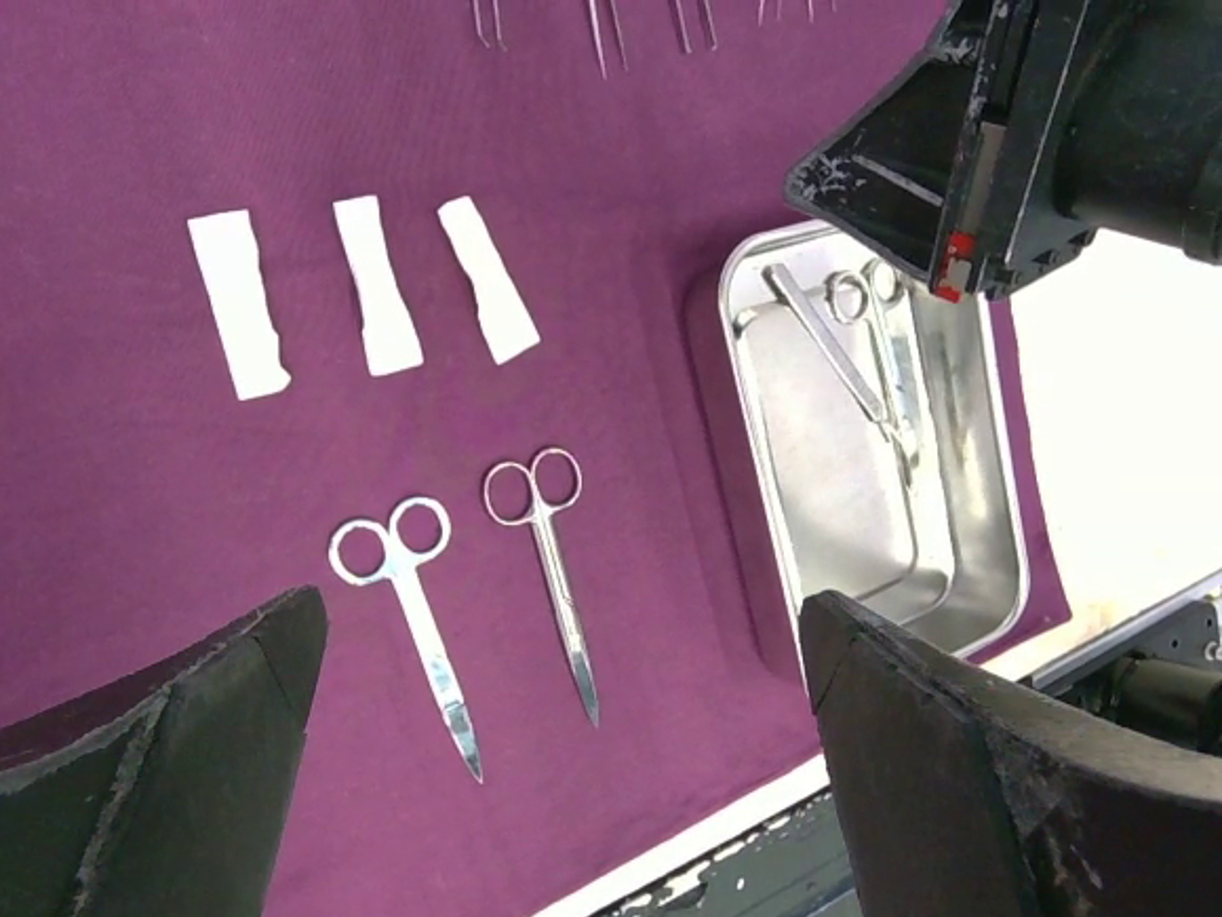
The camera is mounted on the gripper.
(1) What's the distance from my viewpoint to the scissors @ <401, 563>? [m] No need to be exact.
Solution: 0.36 m.
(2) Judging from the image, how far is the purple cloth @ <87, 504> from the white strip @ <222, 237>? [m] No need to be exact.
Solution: 0.11 m.
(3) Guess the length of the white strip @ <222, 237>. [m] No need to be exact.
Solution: 0.07 m.
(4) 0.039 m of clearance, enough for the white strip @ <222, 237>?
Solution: Yes.
